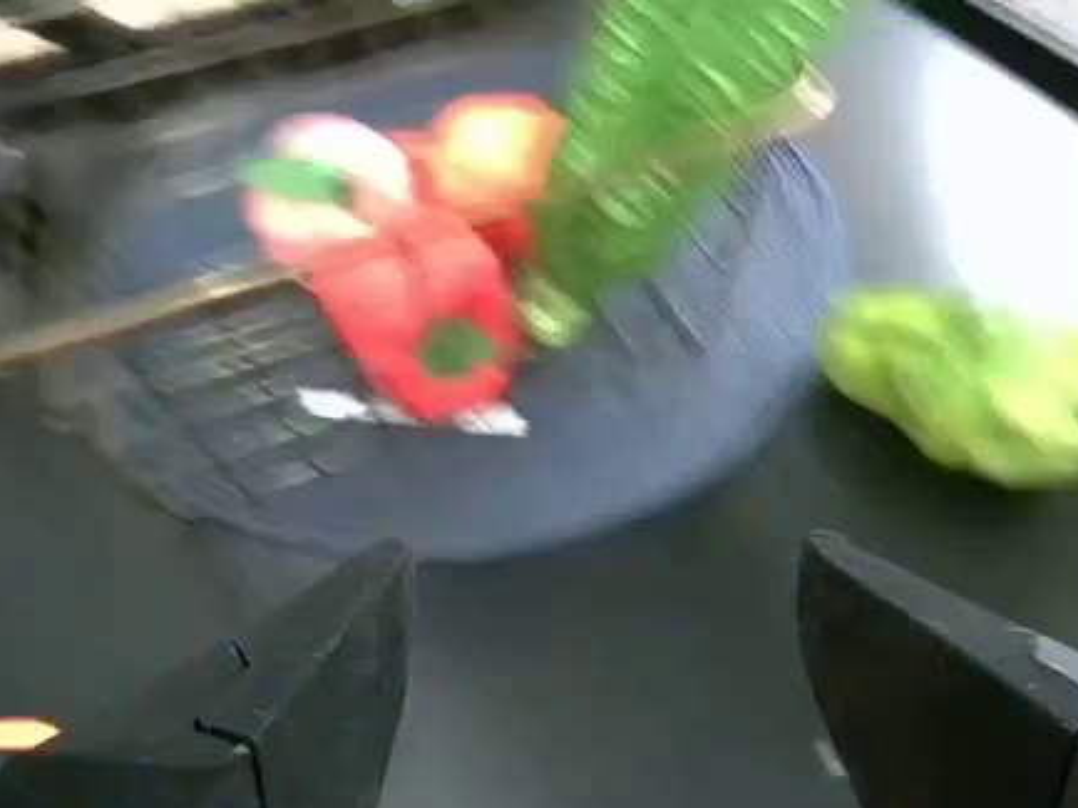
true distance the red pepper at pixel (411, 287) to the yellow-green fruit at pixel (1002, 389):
20.7 centimetres
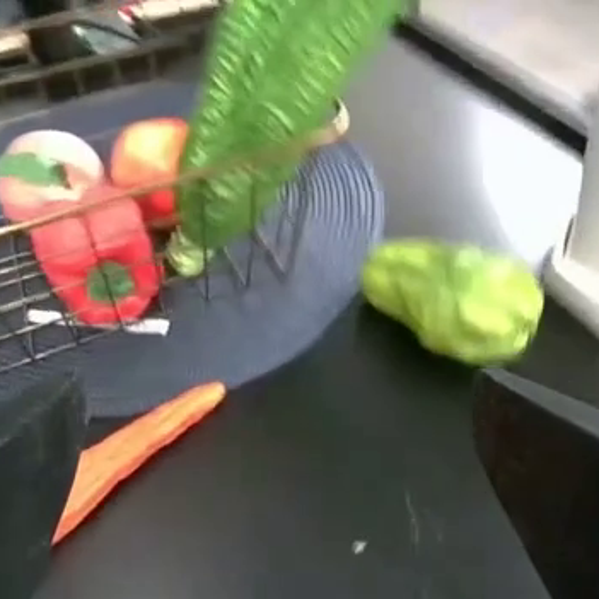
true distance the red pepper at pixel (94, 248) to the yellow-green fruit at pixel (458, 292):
19.8 centimetres
